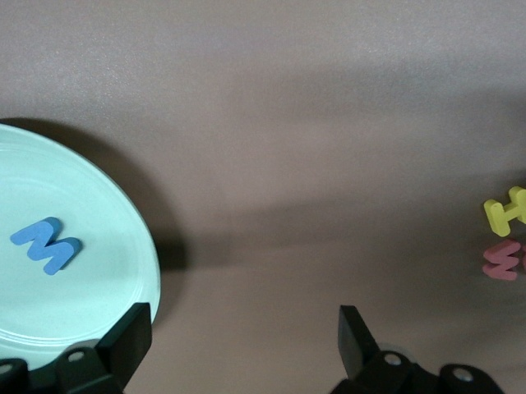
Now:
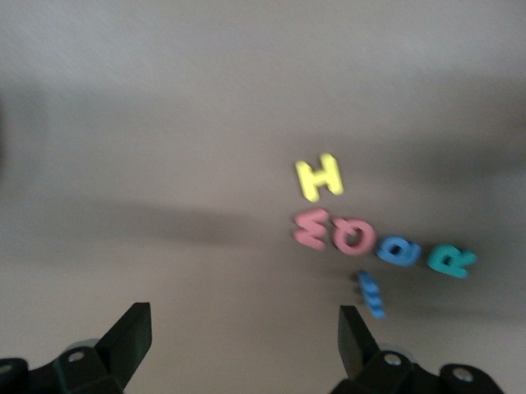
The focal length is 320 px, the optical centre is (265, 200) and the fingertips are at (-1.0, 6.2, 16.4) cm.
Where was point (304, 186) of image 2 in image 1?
[493, 223]
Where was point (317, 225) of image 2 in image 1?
[509, 257]
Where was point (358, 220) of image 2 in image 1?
out of view
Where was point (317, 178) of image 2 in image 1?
[507, 213]
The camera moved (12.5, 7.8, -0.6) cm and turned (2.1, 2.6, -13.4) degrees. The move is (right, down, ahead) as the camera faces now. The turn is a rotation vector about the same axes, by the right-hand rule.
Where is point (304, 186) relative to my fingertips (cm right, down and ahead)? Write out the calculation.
In image 1: (493, 223)
Lens distortion: small
With the camera's turn undone = (493, 223) rotated by (-2.1, -2.6, 13.4) degrees = (461, 283)
Disparity in x = 461 − 304 = 157 px
Pixels from centre = 461 − 265 = 196 px
Depth = (focal length × move right − pixels from centre × move ahead) / disparity = (320 × 12.5 − 196 × (-0.6)) / 157 = (4000 − (-117.6)) / 157 = 4117.6 / 157 = 26.2 cm
Right of the camera = (x − centre x) × depth / focal length = (304 − 265) × 26.2 / 320 = 3.2 cm
Down from the camera = (y − centre y) × depth / focal length = (186 − 200) × 26.2 / 320 = -1.1 cm
From the fingertips = (right, down, depth) − fingertips = (3.2, -1.1, 26.2) − (-1.0, 6.2, 16.4) = (4.2, -7.3, 9.8) cm
Between the fingers? no
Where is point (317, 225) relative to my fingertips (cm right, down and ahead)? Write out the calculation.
In image 1: (509, 257)
Lens distortion: small
With the camera's turn undone = (509, 257) rotated by (-2.1, -2.6, 13.4) degrees = (469, 319)
Disparity in x = 469 − 317 = 152 px
Pixels from centre = 469 − 265 = 204 px
Depth = (focal length × move right − pixels from centre × move ahead) / disparity = (320 × 12.5 − 204 × (-0.6)) / 152 = (4000 − (-122.4)) / 152 = 4122.4 / 152 = 27.1 cm
Right of the camera = (x − centre x) × depth / focal length = (317 − 265) × 27.1 / 320 = 4.4 cm
Down from the camera = (y − centre y) × depth / focal length = (225 − 200) × 27.1 / 320 = 2.1 cm
From the fingertips = (right, down, depth) − fingertips = (4.4, 2.1, 27.1) − (-1.0, 6.2, 16.4) = (5.4, -4.1, 10.7) cm
Between the fingers? no
